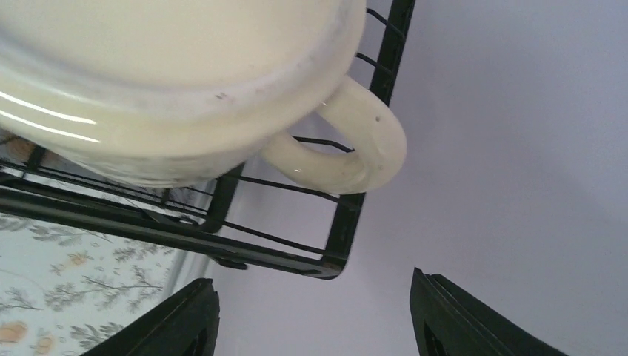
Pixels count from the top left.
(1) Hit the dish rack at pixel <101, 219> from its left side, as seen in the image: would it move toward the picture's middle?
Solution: yes
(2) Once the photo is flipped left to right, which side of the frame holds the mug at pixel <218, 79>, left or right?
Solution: right
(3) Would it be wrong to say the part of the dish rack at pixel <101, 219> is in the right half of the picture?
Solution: yes
